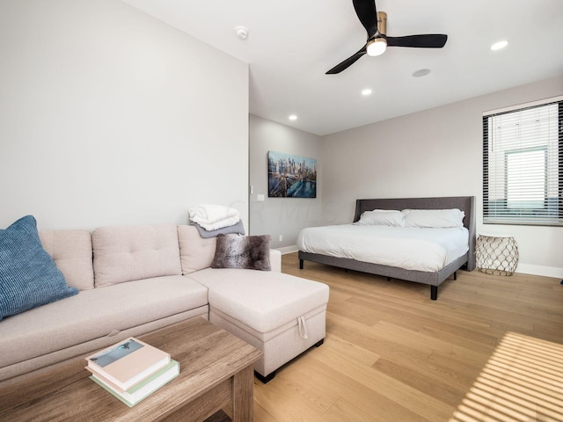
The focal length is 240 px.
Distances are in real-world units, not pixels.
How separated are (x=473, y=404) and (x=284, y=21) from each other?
10.1 feet

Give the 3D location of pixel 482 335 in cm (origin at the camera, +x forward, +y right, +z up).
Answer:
(188, 156, -97)

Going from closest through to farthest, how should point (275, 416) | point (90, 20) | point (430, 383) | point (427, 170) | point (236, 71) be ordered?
1. point (275, 416)
2. point (430, 383)
3. point (90, 20)
4. point (236, 71)
5. point (427, 170)

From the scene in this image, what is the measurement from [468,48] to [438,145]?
1.80 m

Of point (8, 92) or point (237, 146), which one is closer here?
point (8, 92)

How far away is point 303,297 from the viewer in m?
1.55

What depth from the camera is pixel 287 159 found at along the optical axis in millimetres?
4969

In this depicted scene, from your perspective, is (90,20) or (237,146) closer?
(90,20)

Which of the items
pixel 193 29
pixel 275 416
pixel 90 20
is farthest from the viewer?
pixel 193 29

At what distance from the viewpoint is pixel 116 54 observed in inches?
79.8

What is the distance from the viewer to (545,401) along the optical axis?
1249 millimetres

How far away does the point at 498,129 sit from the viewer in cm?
363

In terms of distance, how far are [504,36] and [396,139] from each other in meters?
2.26

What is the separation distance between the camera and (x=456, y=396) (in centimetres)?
128

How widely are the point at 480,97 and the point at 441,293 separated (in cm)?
313

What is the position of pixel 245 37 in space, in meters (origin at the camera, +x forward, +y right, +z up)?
(2.45, -0.36, 1.76)

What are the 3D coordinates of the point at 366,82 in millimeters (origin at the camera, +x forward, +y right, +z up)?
(3309, 1162, 1764)

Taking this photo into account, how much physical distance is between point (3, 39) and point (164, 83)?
1007 millimetres

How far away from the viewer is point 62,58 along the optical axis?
1804 mm

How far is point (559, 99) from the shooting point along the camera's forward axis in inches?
125

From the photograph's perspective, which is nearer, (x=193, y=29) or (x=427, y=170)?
(x=193, y=29)

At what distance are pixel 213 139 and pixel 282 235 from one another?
282 cm

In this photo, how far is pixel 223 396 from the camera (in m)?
0.93
